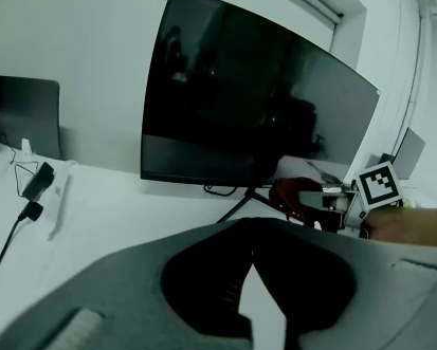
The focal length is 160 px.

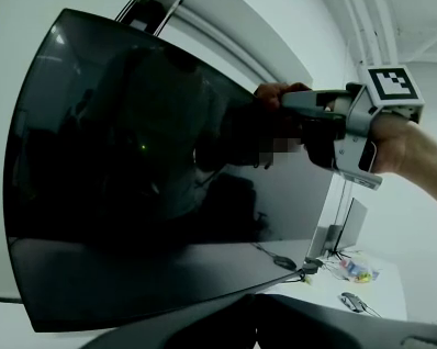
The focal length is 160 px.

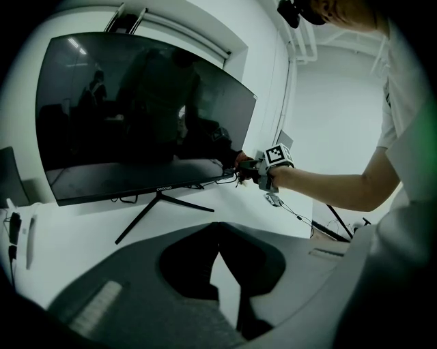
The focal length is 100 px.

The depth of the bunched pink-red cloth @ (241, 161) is 413 millimetres.
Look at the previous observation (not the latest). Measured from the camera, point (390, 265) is 863 millimetres away.
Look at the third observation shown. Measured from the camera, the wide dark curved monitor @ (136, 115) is 158 millimetres away.
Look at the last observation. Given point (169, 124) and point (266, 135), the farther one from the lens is point (266, 135).
